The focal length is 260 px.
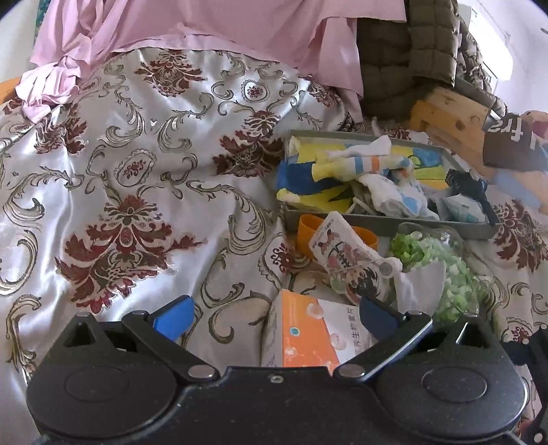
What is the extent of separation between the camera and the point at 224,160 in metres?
0.397

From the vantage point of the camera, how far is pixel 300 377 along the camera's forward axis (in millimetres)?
60

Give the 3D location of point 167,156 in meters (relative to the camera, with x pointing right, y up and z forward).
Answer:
(-0.166, 0.120, 0.351)

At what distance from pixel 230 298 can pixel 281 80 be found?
506mm

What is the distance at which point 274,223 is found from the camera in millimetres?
327

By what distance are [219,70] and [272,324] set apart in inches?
21.63

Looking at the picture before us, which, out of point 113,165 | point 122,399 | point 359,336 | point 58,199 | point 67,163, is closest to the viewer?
point 122,399

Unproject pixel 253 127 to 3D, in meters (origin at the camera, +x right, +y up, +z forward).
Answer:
(-0.041, 0.193, 0.426)

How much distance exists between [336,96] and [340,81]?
54 millimetres

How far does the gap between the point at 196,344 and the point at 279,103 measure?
462 mm

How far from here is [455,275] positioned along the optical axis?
226 millimetres

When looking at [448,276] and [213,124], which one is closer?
[448,276]

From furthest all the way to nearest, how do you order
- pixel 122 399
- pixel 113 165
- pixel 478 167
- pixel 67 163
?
pixel 478 167 > pixel 113 165 > pixel 67 163 > pixel 122 399

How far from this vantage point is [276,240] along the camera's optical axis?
0.281m

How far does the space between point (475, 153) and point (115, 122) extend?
0.763m

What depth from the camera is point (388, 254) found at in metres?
0.275

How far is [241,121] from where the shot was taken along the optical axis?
428 mm

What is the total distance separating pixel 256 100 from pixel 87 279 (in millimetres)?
444

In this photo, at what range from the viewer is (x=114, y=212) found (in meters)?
0.254

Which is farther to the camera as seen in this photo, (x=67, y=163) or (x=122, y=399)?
(x=67, y=163)

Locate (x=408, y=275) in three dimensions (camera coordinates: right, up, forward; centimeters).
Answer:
(10.8, -3.3, 19.0)

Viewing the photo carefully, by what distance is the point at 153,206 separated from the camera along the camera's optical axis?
0.279m

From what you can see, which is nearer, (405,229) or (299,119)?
(405,229)
